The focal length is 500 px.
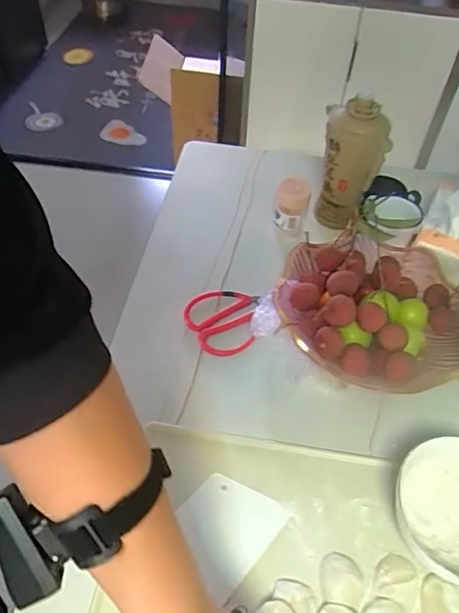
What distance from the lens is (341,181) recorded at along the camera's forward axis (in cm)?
70.7

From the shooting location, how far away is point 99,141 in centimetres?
204.2

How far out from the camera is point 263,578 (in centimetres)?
47.2

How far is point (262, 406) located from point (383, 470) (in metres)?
0.153

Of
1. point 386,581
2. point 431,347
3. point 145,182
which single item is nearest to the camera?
point 386,581

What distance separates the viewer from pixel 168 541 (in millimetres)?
329

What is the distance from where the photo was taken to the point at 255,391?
2.014ft

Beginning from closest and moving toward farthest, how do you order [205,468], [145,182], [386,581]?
[386,581], [205,468], [145,182]

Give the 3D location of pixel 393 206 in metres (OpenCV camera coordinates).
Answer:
(0.243, -0.149, 0.734)

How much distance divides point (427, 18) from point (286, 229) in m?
0.852

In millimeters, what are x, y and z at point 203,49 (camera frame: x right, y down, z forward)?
(-115, -1161, 2242)

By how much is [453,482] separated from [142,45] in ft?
7.871

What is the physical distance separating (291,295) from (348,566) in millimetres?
297

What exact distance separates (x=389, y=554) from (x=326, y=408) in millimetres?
163

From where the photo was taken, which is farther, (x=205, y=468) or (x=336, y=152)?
(x=336, y=152)

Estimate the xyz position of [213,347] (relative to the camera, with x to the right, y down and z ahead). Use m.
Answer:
(-0.020, 0.051, 0.631)

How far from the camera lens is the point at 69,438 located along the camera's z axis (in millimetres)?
302

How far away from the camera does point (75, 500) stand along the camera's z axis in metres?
0.303

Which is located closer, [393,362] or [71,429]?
[71,429]

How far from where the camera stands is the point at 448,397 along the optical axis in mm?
579

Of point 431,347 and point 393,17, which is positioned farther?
point 393,17

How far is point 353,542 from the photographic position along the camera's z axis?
0.499 meters

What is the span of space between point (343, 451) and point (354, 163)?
1.240 ft
